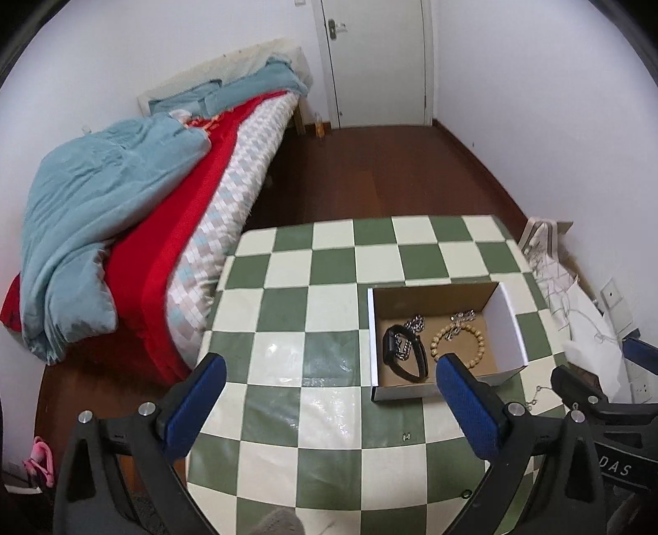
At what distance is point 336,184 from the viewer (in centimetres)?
141.4

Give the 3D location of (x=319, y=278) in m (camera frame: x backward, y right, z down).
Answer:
(-0.409, -0.015, 0.018)

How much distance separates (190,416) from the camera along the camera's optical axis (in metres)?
0.068

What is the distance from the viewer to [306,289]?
0.398 m

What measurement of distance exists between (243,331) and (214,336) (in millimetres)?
51

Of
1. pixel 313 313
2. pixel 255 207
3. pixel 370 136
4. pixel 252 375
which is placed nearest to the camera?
pixel 252 375

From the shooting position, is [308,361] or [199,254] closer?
[308,361]

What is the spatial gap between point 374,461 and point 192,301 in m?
0.381

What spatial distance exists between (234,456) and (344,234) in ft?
1.320

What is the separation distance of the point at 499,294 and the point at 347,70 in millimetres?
2149

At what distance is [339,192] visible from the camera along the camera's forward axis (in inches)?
53.24

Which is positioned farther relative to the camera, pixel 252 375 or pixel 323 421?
pixel 252 375

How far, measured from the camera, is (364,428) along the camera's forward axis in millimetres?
255

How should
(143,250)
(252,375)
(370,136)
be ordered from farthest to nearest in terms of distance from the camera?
(370,136) → (143,250) → (252,375)

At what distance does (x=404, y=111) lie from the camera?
1.915 metres

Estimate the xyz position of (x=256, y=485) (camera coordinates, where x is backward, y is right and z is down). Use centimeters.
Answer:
(-21.4, -8.8, 25.8)

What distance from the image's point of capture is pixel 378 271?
0.404 meters

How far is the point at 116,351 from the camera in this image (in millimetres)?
452

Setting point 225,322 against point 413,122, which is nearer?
point 225,322

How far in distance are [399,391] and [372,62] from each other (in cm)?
226.7

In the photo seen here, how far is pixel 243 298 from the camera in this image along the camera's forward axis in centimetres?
40.2

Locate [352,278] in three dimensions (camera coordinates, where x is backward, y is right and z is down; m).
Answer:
(-0.401, 0.037, 0.018)

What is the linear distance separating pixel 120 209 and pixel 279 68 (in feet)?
5.540
